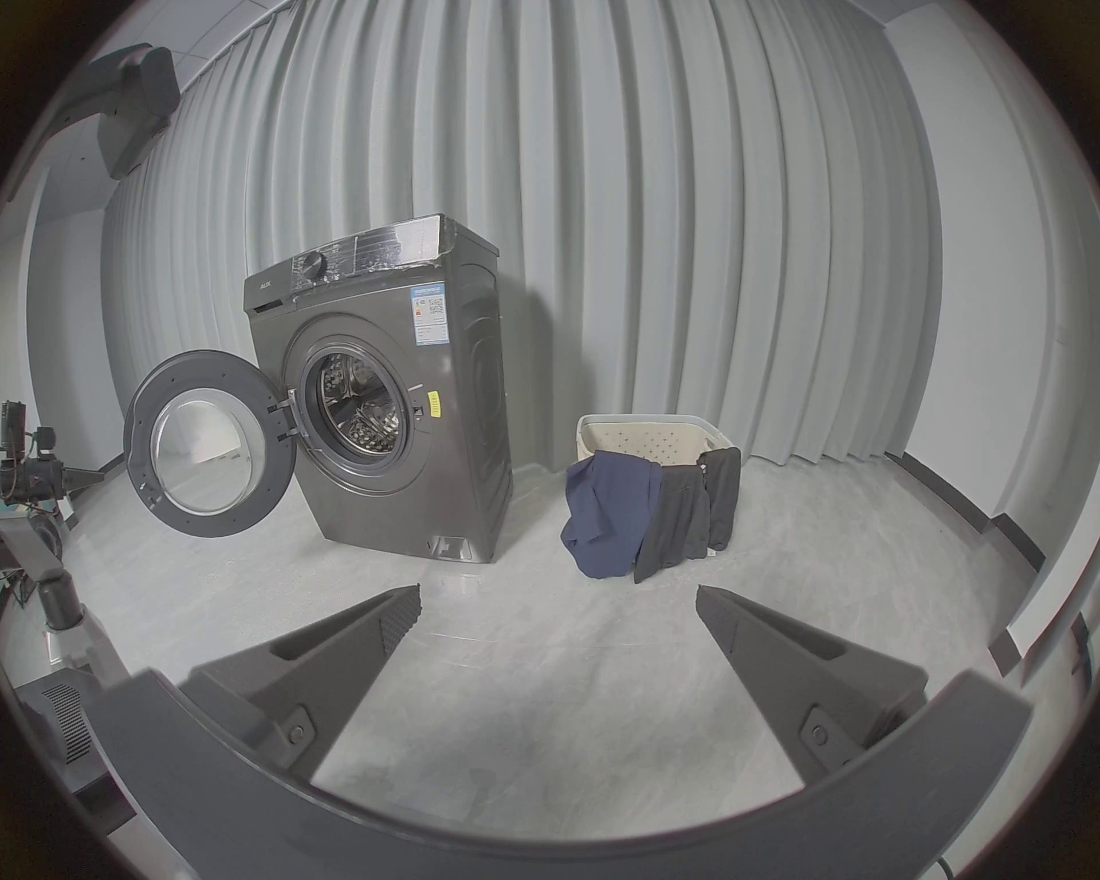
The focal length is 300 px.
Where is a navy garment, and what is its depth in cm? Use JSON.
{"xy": [613, 490], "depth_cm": 63.5}
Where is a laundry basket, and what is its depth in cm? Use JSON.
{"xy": [659, 438], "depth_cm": 88.0}
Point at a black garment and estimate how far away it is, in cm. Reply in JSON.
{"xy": [678, 536], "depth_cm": 66.4}
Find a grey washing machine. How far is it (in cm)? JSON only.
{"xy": [376, 389], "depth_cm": 85.8}
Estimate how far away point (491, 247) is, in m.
0.73
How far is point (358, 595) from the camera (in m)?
0.68
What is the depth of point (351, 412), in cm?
81.7
